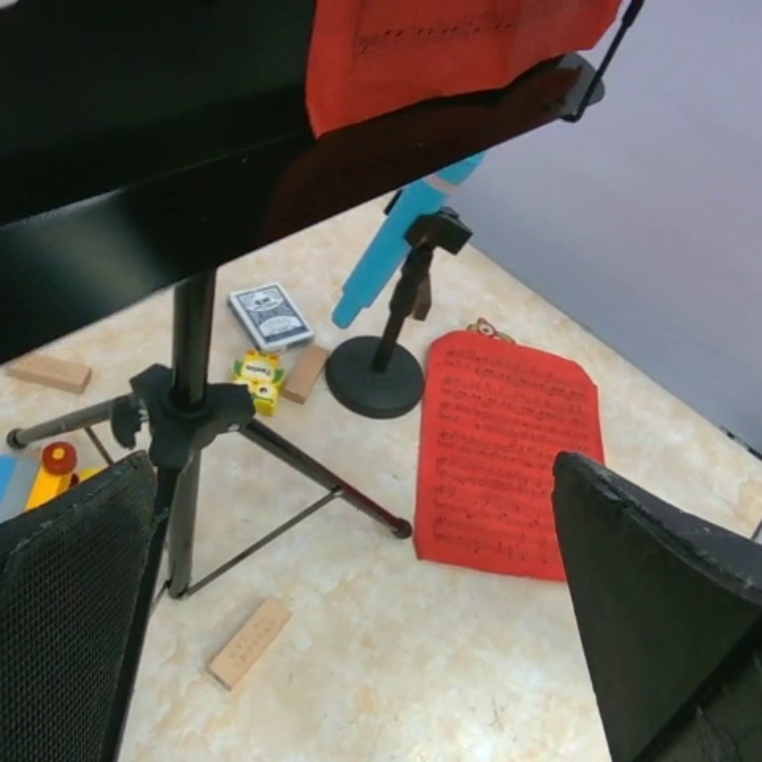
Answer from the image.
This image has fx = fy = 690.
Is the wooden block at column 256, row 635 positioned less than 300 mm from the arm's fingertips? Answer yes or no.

no

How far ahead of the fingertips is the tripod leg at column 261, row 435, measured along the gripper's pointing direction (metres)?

Close to 0.163 m.

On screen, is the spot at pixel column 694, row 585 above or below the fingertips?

The spot at pixel column 694, row 585 appears below the fingertips in the image.

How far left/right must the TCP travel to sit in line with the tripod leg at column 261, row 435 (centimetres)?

5.7 cm left to line up with the tripod leg at column 261, row 435.

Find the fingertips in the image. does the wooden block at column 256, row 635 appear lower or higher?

The wooden block at column 256, row 635 is lower in the image.

